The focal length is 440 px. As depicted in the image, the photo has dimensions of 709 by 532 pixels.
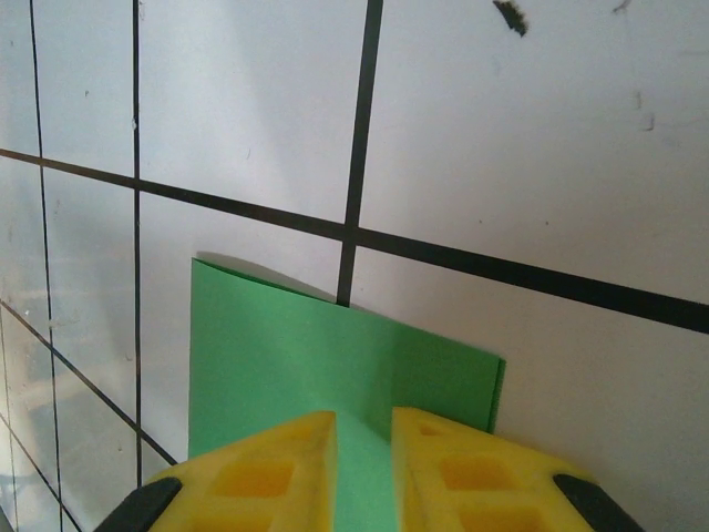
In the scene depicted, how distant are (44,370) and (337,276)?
9.37 inches

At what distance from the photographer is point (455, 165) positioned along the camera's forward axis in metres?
0.08

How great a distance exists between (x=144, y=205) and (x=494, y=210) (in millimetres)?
126

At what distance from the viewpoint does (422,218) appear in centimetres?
8.5

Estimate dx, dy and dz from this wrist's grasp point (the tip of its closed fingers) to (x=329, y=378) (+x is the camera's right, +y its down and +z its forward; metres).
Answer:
(-0.008, -0.008, 0.012)

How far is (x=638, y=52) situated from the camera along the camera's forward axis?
0.199 feet

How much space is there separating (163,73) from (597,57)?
0.408 ft

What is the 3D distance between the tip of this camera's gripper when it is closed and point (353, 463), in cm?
1.6

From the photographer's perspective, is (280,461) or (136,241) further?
(136,241)

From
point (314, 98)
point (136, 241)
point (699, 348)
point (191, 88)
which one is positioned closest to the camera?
point (699, 348)

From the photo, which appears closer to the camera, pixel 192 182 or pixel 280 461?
pixel 280 461

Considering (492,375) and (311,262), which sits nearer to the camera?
(492,375)

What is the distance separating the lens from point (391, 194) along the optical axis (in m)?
0.09

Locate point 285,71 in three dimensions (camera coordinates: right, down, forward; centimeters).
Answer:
(-1.6, -4.7, 10.4)

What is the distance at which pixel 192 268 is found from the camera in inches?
5.41

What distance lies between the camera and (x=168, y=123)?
0.14 m

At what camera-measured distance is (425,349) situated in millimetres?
88

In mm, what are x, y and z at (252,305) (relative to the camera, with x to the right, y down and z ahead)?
(-28, 9, 120)

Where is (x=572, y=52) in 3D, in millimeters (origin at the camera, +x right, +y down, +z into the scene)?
(33, -33, 66)

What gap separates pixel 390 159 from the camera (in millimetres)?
88

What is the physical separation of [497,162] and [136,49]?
0.435 feet

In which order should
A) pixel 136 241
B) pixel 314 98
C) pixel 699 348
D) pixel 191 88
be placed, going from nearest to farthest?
pixel 699 348, pixel 314 98, pixel 191 88, pixel 136 241

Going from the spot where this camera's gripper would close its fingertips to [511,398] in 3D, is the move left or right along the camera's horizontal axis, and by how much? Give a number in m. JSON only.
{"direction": "right", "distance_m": 0.026}

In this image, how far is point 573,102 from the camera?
0.07 meters

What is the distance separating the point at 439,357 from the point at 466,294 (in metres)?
0.01

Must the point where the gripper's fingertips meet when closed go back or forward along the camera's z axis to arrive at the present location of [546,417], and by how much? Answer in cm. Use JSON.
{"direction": "back", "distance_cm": 1.9}

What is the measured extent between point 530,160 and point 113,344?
0.592ft
